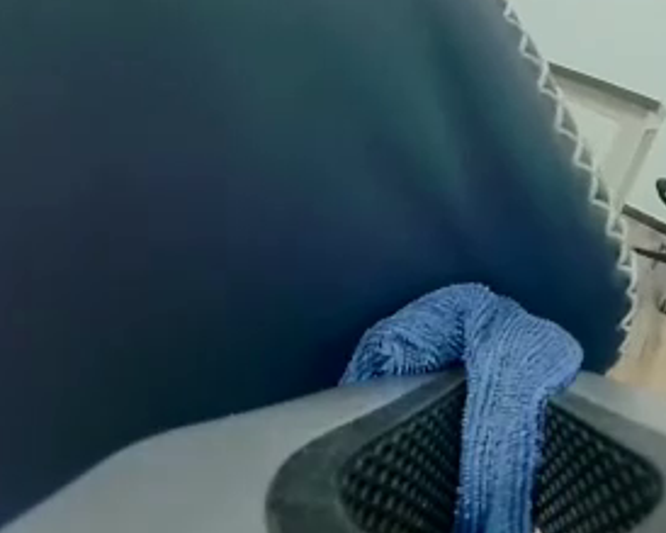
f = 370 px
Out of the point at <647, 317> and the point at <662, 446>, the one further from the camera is the point at <647, 317>.
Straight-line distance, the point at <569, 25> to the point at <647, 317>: 223.4 centimetres.
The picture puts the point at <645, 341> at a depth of 102.2 centimetres.
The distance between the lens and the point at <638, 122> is 56.5 centimetres.
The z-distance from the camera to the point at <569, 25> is 190.5 centimetres.
